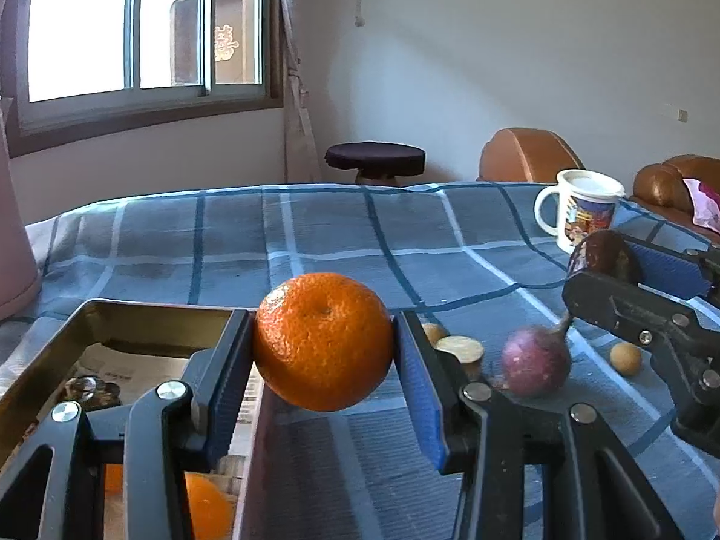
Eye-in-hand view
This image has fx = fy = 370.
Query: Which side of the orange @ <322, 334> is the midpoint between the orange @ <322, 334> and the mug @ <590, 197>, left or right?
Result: right
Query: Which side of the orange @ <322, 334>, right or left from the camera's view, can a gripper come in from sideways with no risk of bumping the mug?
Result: left
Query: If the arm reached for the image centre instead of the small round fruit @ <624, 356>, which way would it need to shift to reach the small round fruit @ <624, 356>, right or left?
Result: right
